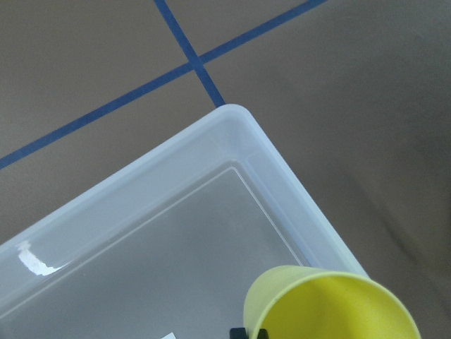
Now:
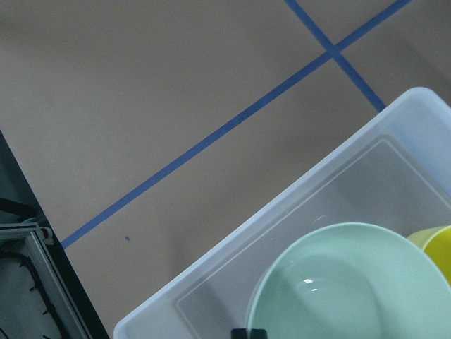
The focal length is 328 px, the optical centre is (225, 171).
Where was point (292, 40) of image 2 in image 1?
[154, 44]
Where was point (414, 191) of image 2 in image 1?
[256, 230]
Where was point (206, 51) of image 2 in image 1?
[57, 40]
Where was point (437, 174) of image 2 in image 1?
[281, 214]
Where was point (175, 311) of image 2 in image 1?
out of view
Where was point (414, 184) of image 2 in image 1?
[257, 223]
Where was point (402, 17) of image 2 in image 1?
[273, 38]
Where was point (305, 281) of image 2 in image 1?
out of view
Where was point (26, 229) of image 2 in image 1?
out of view
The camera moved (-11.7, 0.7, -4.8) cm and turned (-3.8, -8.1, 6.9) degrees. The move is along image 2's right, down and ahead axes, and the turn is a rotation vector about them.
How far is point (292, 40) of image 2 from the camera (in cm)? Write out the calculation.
Same point in image 1: (154, 44)
Lens distortion: small
Corrected for the turn = (154, 44) rotated by (3.8, 8.1, -6.9) degrees = (184, 29)
Shift in x = 184 - 292 = -108 px
Pixels from centre = 184 - 225 = -41 px
Depth = (focal length * move right - pixels from centre * move ahead) / shift = (328 * (-11.7) - (-41) * (-4.8)) / (-108) = (-3837.6 - 196.8) / (-108) = -4034.4 / (-108) = 37.4 cm
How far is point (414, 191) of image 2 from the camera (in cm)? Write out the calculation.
Same point in image 1: (256, 230)
Lens distortion: small
Corrected for the turn = (256, 230) rotated by (3.8, 8.1, -6.9) degrees = (309, 202)
Shift in x = 309 - 414 = -105 px
Pixels from centre = 309 - 225 = 84 px
Depth = (focal length * move right - pixels from centre * move ahead) / shift = (328 * (-11.7) - 84 * (-4.8)) / (-105) = (-3837.6 - (-403.2)) / (-105) = -3434.4 / (-105) = 32.7 cm
